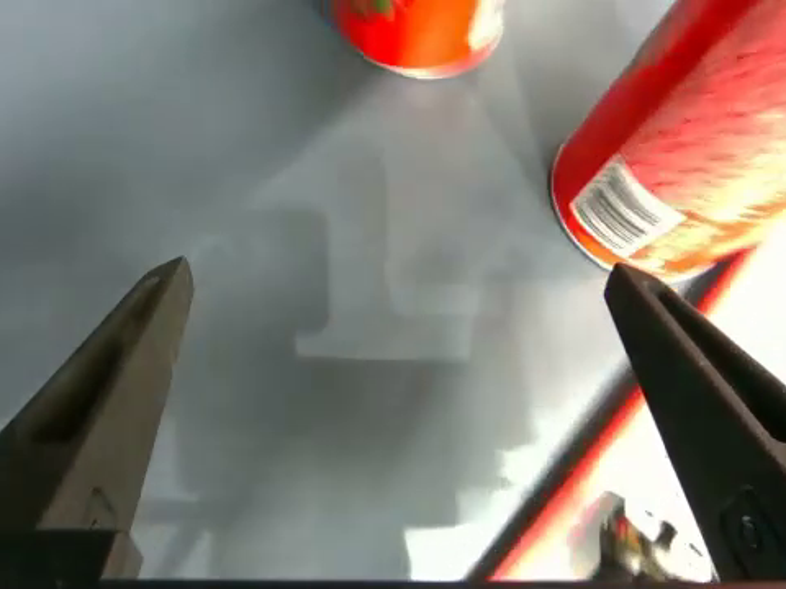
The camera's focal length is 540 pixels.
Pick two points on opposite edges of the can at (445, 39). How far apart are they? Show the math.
Actual size ≈ 5.8 cm
Edges: (347, 39), (498, 39)
Apparent size = 498 − 347 = 151 px
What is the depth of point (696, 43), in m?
0.12
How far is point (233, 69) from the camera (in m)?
0.21
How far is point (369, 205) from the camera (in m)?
0.20
